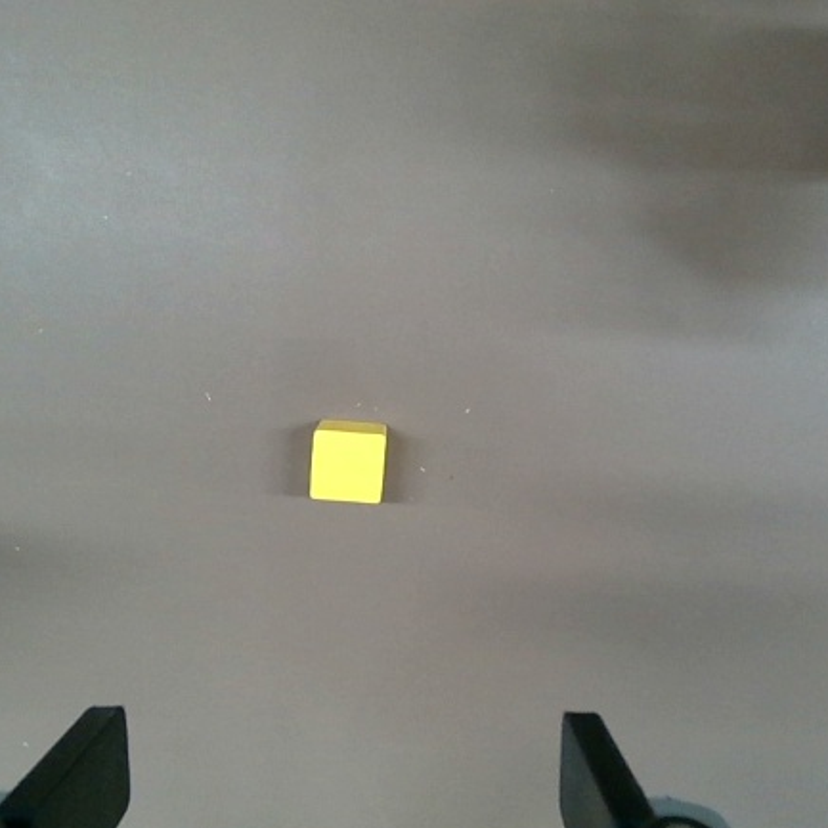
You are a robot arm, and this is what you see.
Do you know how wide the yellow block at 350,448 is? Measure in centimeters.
5.1 centimeters
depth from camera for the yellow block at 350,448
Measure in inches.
20.0 inches
